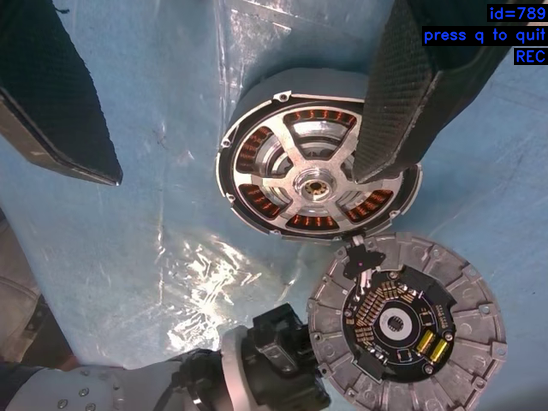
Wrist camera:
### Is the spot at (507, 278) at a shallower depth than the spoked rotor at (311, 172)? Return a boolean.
False

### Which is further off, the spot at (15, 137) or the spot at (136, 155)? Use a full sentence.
Of the two, the spot at (15, 137) and the spot at (136, 155), the farther is the spot at (136, 155).

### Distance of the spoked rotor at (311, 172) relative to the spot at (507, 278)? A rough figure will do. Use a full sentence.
The straight-line distance between the spot at (507, 278) and the spoked rotor at (311, 172) is 0.19 metres.

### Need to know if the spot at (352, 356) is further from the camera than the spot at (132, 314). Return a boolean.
False

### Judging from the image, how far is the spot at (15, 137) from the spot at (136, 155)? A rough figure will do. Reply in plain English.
Straight-line distance, the spot at (15, 137) to the spot at (136, 155): 0.14 metres.

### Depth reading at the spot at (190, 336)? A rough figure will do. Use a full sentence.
The distance from the camera to the spot at (190, 336) comes out to 0.38 metres.

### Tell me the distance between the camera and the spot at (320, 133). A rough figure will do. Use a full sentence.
The spot at (320, 133) lies at roughly 0.14 metres from the camera.

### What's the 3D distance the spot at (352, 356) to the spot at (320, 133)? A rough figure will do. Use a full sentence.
Measured in 3D, the distance from the spot at (352, 356) to the spot at (320, 133) is 0.11 metres.

